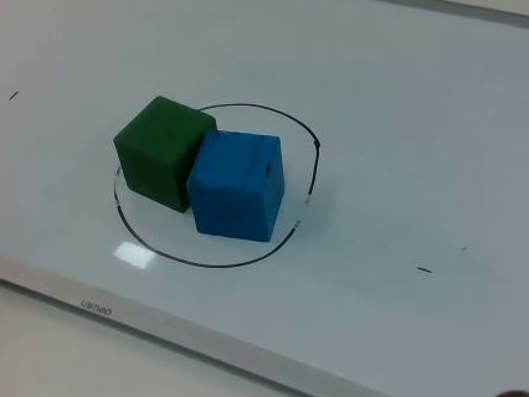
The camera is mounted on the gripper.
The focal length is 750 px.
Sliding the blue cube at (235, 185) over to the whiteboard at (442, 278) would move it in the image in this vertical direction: down.
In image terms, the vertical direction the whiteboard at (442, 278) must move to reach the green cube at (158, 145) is up.
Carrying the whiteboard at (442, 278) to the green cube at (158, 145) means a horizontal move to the left in the frame.
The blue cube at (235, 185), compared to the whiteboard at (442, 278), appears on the left side in the image.
